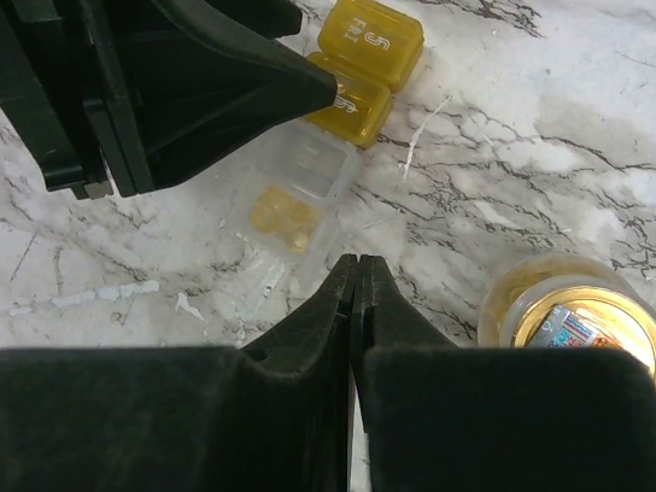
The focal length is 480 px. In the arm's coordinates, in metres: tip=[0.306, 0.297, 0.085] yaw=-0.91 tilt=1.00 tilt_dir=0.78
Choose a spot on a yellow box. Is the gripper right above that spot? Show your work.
Yellow box: pixel (370, 36)
Spot straight below the gripper: (393, 261)
Offset right in the image ≈ -0.003 m
Offset up in the image ≈ 0.094 m
Image right, in the arm's axes = (cos(yaw), sin(yaw)) = (cos(-0.91), sin(-0.91)) = (0.614, -0.790)
Image up, in the arm's axes = (-sin(yaw), cos(yaw)) = (0.790, 0.614)
Move = offset right × image right + offset up × image up = -0.003 × (0.614, -0.790) + 0.094 × (0.790, 0.614) = (0.072, 0.060) m
Target = tip + move = (0.306, 0.297) + (0.072, 0.060) = (0.378, 0.357) m
Distance to move = √(0.072² + 0.060²) = 0.094 m
Lined up (within 0.02 m)? 0.094 ≥ 0.02, so no
